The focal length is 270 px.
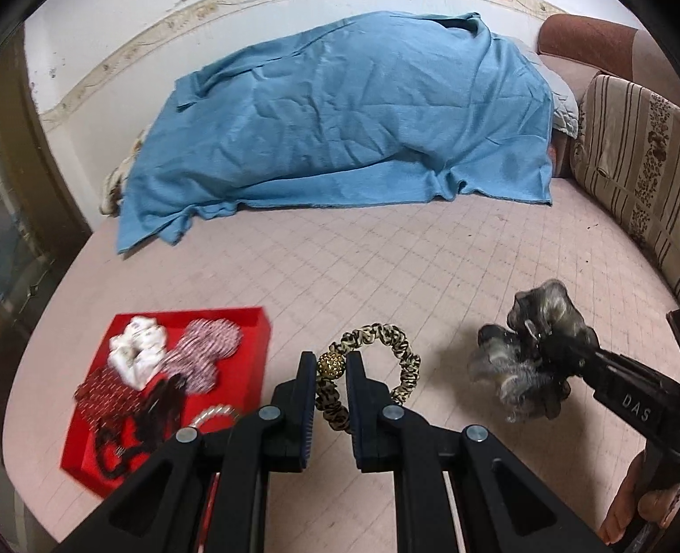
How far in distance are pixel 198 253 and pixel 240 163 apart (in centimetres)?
18.3

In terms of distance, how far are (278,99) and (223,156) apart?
151 millimetres

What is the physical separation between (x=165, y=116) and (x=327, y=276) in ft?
2.233

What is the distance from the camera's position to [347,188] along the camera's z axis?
465 mm

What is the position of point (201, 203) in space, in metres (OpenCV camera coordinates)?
(-0.289, -0.155, 0.502)

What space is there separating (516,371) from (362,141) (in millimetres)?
426

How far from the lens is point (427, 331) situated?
0.265 metres

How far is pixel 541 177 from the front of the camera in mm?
418

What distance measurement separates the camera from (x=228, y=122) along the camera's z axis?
45.5 centimetres

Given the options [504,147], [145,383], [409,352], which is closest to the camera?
[409,352]

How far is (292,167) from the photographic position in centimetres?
46.7

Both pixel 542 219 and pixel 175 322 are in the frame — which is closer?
pixel 175 322

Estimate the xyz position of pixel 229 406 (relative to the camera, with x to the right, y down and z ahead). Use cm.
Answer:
(-10.1, 11.9, 21.5)

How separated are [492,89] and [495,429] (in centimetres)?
54.7

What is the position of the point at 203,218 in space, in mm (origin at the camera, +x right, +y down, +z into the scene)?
(-275, -121, 495)

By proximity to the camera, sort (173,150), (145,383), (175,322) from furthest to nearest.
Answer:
(173,150), (175,322), (145,383)

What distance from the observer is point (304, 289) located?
32.6 centimetres

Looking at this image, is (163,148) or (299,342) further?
(163,148)

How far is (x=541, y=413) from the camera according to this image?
0.433 ft

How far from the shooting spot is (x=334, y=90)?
39.2 cm

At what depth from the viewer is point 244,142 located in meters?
0.433

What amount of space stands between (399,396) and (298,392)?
0.058m
